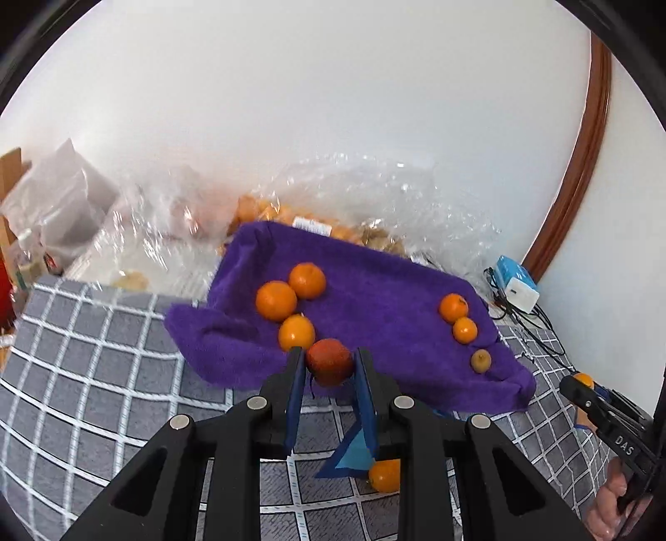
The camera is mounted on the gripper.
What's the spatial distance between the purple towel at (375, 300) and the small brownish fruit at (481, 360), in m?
~0.153 meters
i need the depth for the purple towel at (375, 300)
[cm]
It's 31.7 centimeters away.
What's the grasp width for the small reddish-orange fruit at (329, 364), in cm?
I'd say 2.1 centimeters.
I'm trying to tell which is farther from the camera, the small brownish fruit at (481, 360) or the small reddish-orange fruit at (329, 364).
The small brownish fruit sits farther back.
